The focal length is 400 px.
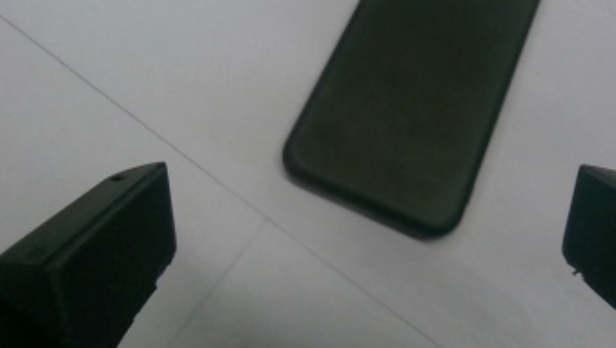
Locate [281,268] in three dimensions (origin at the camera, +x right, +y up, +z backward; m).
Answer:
(-0.010, -0.038, -0.163)

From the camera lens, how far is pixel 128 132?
0.186 m

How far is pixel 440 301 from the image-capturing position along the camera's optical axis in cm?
15.3

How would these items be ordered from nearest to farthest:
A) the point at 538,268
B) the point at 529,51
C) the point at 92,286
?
1. the point at 92,286
2. the point at 538,268
3. the point at 529,51

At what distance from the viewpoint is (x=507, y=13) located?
0.568 ft

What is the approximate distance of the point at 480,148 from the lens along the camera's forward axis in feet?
0.521

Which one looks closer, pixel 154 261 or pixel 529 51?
pixel 154 261

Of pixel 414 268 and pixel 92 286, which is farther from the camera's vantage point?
pixel 414 268

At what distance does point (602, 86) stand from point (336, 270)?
14.5 centimetres

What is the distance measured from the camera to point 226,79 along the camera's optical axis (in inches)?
7.40

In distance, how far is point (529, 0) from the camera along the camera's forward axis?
0.174 meters

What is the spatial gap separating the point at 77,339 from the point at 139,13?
7.19 inches

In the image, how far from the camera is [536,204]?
159 millimetres

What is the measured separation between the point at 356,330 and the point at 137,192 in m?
0.107

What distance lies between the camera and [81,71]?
0.645ft

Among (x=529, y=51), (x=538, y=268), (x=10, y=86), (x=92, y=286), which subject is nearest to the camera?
(x=92, y=286)

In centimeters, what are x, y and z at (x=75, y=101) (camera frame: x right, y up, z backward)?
(-11.0, 3.5, -19.3)

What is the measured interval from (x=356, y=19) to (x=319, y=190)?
82 mm

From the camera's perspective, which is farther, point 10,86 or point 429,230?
point 10,86

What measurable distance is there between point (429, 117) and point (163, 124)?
0.119 m

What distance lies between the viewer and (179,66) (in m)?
0.192

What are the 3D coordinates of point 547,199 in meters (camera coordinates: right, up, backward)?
(0.100, -0.011, -0.159)

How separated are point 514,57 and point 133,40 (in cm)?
18.1
